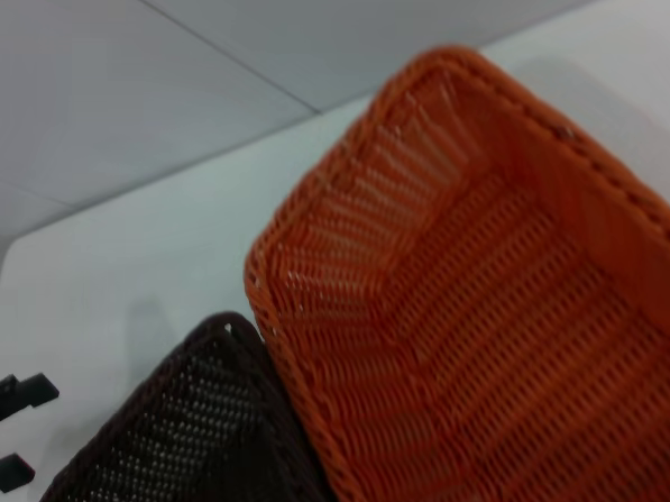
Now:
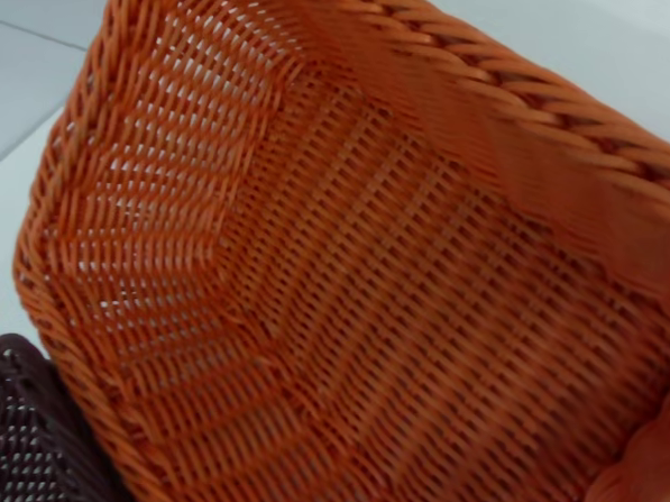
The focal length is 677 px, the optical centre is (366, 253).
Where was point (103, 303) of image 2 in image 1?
[300, 306]
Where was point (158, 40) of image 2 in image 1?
[398, 131]
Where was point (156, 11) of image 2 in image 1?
[405, 111]
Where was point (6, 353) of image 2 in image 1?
[226, 326]
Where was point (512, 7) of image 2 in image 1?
[666, 164]
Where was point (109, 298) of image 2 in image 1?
[307, 303]
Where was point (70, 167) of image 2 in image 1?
[308, 204]
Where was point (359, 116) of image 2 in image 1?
[527, 215]
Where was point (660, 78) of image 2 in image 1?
out of view
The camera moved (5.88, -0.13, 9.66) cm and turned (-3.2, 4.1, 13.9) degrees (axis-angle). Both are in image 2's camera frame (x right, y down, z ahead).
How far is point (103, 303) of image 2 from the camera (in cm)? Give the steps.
Same point in image 1: (300, 306)
Lens distortion: small
With the camera's turn undone = (300, 306) rotated by (3.2, -4.1, -13.9) degrees = (262, 289)
Disparity in x = 262 - 103 = 159 px
Pixels from centre = 262 - 366 = -104 px
Depth = (focal length * move right - pixels from centre * move ahead) / disparity = (677 * 5.88 - (-104) * 9.66) / 159 = (3980.76 - (-1004.64)) / 159 = 4985.4 / 159 = 31.4 cm
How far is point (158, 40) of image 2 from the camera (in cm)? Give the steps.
Same point in image 1: (398, 131)
Lens distortion: small
With the camera's turn undone = (398, 131) rotated by (3.2, -4.1, -13.9) degrees = (315, 93)
Disparity in x = 315 - 158 = 157 px
Pixels from centre = 315 - 366 = -51 px
Depth = (focal length * move right - pixels from centre * move ahead) / disparity = (677 * 5.88 - (-51) * 9.66) / 157 = (3980.76 - (-492.66)) / 157 = 4473.42 / 157 = 28.5 cm
